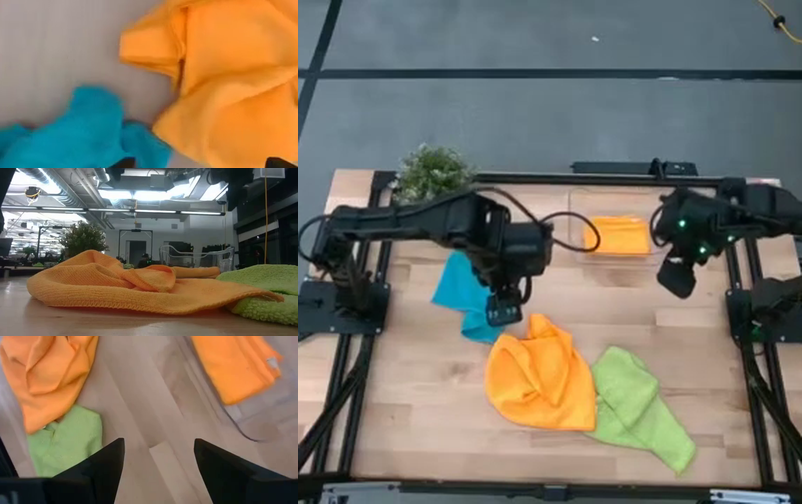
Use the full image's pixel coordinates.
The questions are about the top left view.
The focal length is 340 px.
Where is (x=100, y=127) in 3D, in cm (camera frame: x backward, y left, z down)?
(-30.9, 4.4, 4.0)

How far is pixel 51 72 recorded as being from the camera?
340 millimetres

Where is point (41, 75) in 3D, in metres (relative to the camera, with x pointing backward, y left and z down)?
(-0.340, 0.106, -0.007)

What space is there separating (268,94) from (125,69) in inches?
5.75

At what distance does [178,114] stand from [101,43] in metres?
0.105

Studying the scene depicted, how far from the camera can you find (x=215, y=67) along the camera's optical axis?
32.5cm

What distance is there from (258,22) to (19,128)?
0.832ft

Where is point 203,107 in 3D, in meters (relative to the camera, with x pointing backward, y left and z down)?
(-0.313, -0.052, 0.023)

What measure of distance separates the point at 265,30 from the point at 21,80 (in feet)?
0.805

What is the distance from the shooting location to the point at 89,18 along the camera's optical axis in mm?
339

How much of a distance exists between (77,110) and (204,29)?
13.9cm

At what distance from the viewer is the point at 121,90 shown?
347mm

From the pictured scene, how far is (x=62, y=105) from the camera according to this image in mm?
344

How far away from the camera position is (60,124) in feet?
0.962

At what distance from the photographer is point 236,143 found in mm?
328

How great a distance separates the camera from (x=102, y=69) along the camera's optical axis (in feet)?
1.128

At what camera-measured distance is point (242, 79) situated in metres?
0.317

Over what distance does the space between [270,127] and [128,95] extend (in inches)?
5.87
